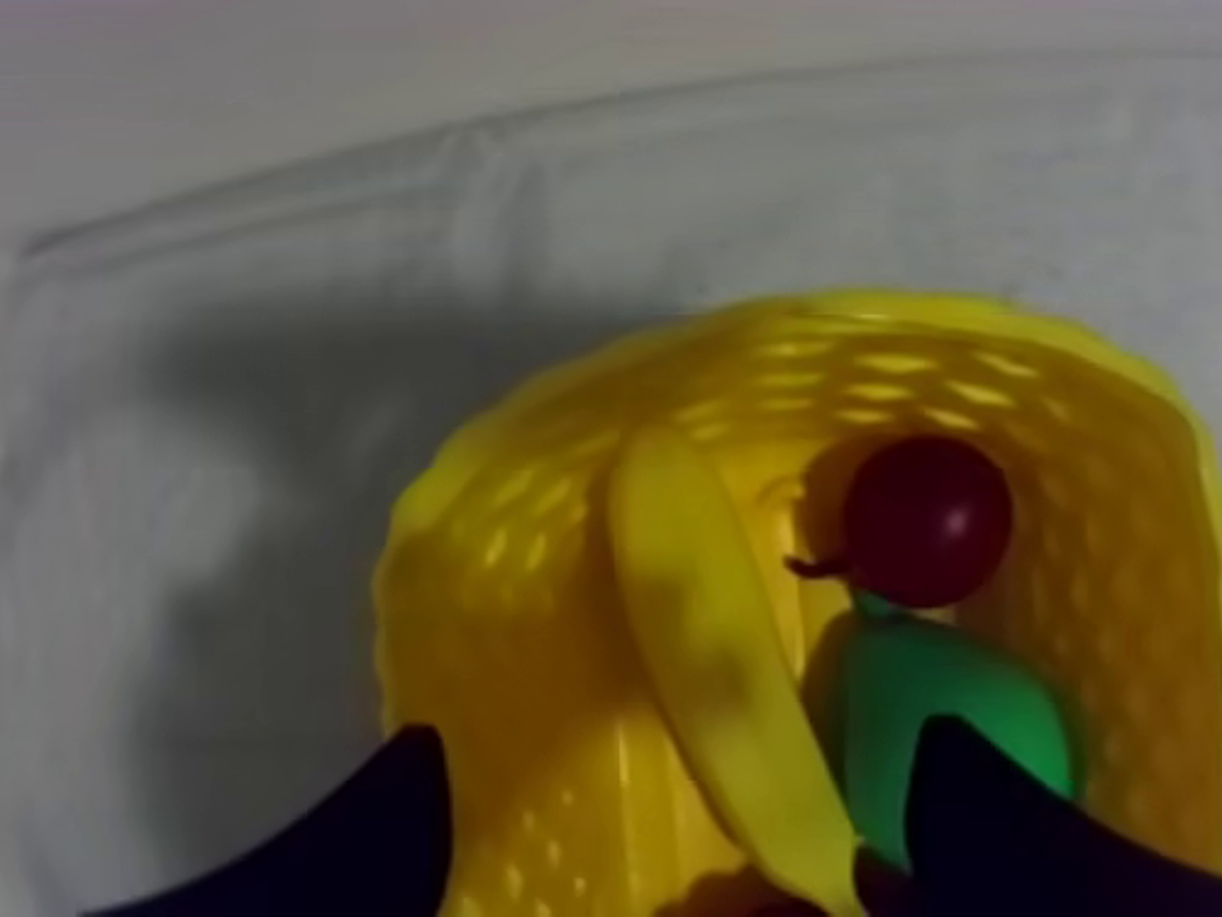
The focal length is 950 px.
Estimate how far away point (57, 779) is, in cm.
33.5
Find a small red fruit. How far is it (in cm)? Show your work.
Location: (928, 518)
Endpoints: (844, 496), (1005, 545)
Apparent span = √((1005 − 844)² + (545 − 496)²) = 168 px
Real span ≈ 5.1 cm
Distance = focal length × real span / apparent span = 950 × 5.1 / 168 = 28.8 cm
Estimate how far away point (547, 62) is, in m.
0.29
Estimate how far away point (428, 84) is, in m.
0.30
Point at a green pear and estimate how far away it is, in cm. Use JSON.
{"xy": [947, 671], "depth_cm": 25.4}
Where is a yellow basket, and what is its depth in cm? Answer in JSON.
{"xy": [498, 635], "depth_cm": 23.3}
